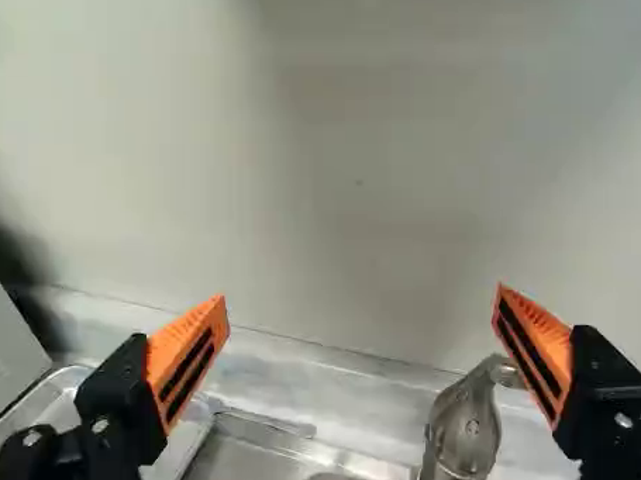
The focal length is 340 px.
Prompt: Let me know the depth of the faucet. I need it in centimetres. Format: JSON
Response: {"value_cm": 21.2}

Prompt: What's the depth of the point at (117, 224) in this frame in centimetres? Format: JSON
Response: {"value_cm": 38.9}

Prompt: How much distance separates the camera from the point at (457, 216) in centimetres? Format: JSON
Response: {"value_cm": 25.4}

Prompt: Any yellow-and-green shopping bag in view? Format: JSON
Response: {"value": false}

